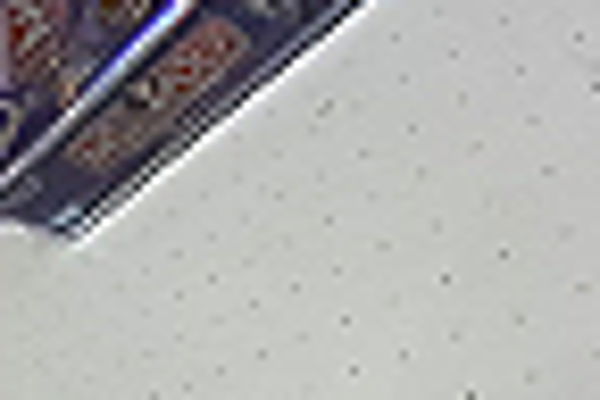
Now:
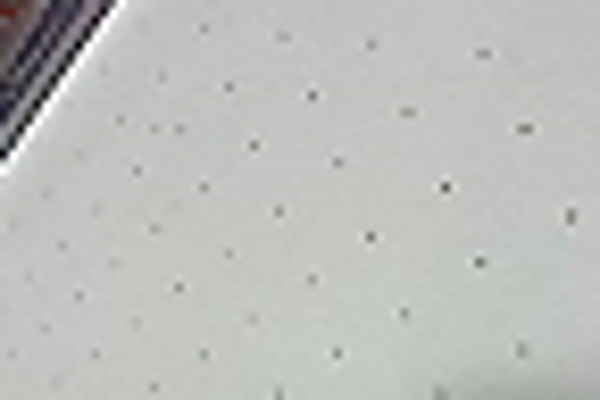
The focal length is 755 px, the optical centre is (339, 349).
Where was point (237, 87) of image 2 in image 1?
[325, 178]
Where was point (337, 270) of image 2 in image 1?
[365, 318]
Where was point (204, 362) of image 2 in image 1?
[261, 360]
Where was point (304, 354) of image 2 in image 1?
[331, 368]
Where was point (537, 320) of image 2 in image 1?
[483, 378]
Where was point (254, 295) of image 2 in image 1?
[306, 322]
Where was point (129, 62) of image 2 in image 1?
[254, 138]
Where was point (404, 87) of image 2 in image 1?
[435, 208]
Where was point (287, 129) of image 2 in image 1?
[354, 215]
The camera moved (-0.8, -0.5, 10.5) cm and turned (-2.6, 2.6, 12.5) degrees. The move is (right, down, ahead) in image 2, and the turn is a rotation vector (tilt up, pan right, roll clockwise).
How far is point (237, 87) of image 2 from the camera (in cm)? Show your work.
Same point in image 1: (325, 178)
Lens distortion: small
Without the rotation = (325, 178) rotated by (2.6, -2.6, -12.5) degrees = (250, 152)
Shift in y = 152 - 87 = 65 px
Pixels from centre = 152 - 349 = -197 px
Depth = (focal length * move down - pixels from centre * move ahead) / shift = (755 * (-0.5) - (-197) * 10.5) / 65 = (-377.5 - (-2068.5)) / 65 = 1691 / 65 = 26.0 cm
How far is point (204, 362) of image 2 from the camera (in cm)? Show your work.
Same point in image 1: (261, 360)
Lens distortion: small
Without the rotation = (261, 360) rotated by (2.6, -2.6, -12.5) degrees = (227, 346)
Shift in x = 227 - 204 = 23 px
Pixels from centre = 227 - 339 = -112 px
Depth = (focal length * move right - pixels from centre * move ahead) / shift = (755 * (-0.8) - (-112) * 10.5) / 23 = (-604 - (-1176)) / 23 = 572 / 23 = 24.9 cm
